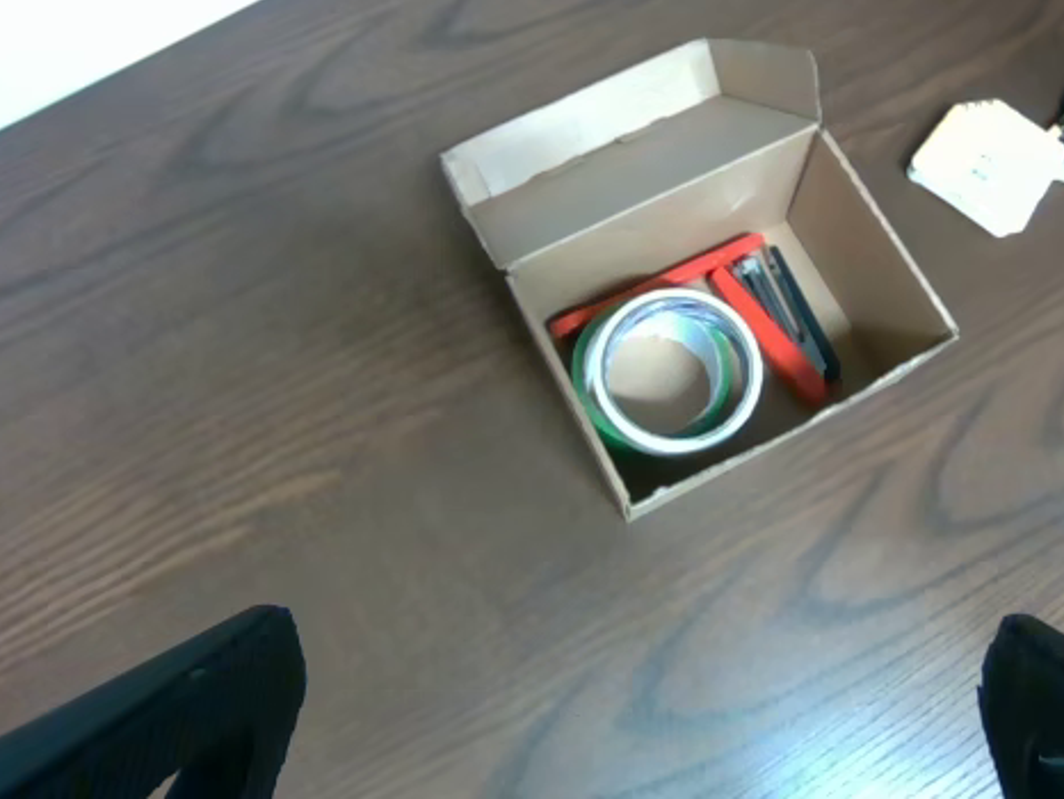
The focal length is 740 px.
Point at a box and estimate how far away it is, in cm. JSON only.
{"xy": [681, 158], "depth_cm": 42.8}
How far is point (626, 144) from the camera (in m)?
0.48
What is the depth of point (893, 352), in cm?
43.6
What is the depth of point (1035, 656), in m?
0.09
